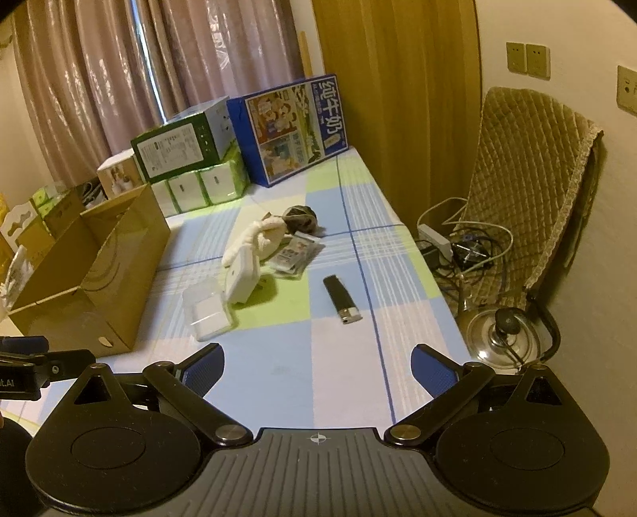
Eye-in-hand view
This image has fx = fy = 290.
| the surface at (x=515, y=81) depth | 54.9 cm. |
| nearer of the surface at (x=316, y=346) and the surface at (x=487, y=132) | The surface at (x=316, y=346). |
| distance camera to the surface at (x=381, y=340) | 32.0 cm. |
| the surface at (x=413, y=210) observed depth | 99.1 cm. |
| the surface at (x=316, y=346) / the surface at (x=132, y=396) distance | 26.7 cm. |
